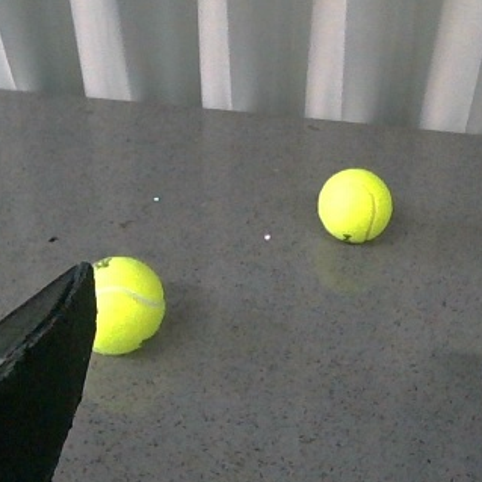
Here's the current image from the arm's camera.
More than 30 millimeters wide: is that true of the tennis ball at (354, 206)? (Y/N) Y
Range to the tennis ball at (354, 206) (mm)? Tell me briefly. Approximately 525 millimeters.
